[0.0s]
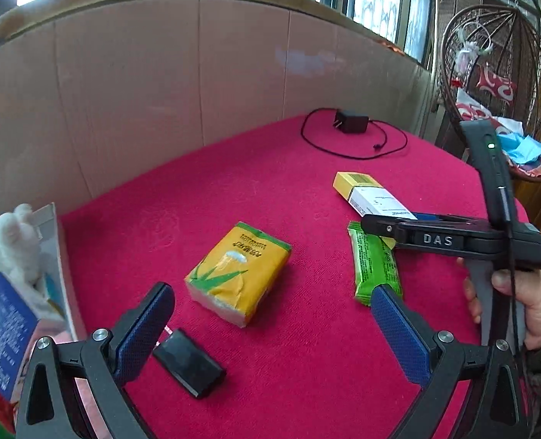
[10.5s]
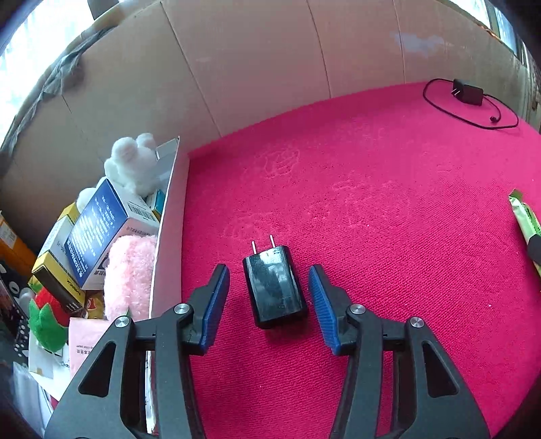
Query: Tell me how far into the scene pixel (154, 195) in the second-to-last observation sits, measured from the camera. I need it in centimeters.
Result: It's 26.8 cm away.
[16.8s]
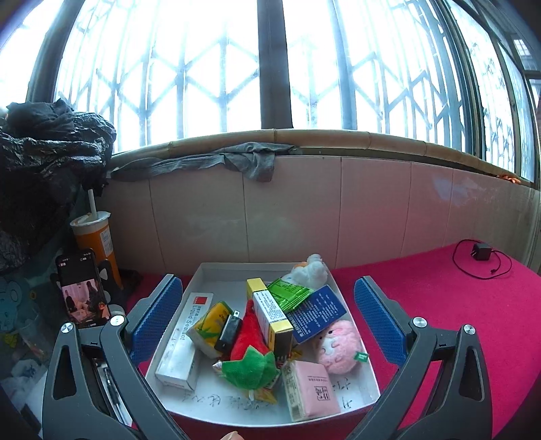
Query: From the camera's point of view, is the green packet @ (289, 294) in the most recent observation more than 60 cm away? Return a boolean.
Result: False
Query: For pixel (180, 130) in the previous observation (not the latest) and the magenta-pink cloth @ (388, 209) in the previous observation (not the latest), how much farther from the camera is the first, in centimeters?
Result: About 13.5 cm.
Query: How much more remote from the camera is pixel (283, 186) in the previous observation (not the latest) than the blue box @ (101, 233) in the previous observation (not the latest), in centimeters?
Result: Estimated 7.1 cm.
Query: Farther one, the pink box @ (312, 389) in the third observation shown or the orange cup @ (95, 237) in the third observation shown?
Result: The orange cup is the more distant one.
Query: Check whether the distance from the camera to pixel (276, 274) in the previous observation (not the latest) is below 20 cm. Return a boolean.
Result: True
